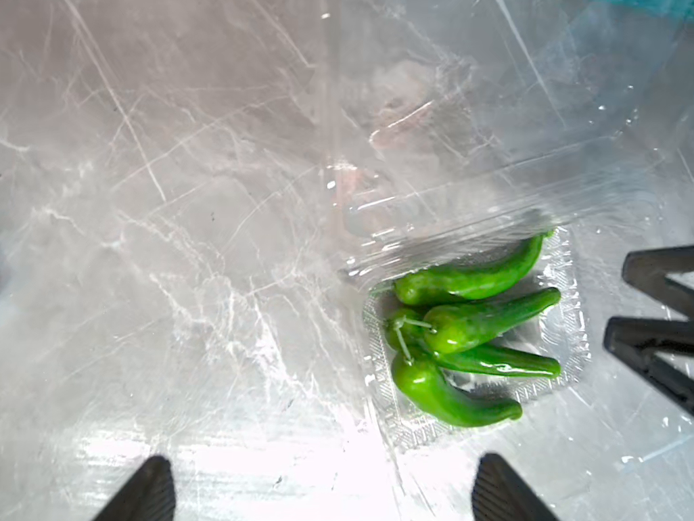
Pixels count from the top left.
distance from fingertips to the curved small green pepper at <460, 408>?

167 mm

